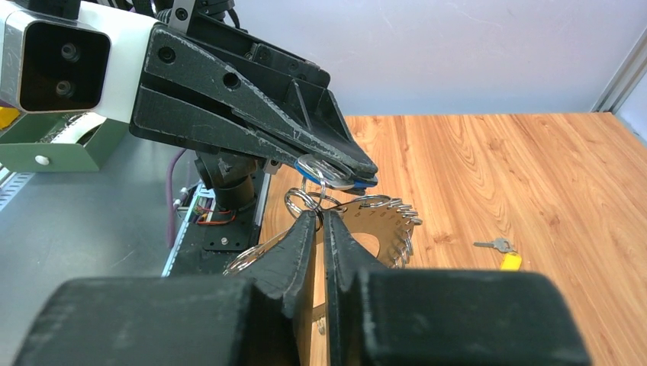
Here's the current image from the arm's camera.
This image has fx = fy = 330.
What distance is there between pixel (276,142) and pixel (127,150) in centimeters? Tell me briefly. About 64.2 cm apart.
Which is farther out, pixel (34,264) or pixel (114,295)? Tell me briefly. Pixel (34,264) lies farther out.
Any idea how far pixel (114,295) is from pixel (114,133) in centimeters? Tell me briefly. They're about 77.4 cm apart.
